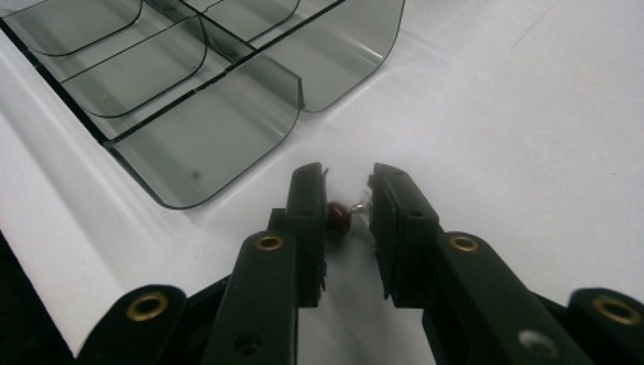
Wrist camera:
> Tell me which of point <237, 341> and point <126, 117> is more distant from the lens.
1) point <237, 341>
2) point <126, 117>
2
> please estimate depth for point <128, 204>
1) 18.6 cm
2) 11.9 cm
2
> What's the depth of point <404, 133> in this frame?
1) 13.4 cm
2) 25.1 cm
1
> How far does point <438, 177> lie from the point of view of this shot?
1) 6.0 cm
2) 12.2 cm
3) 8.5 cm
2
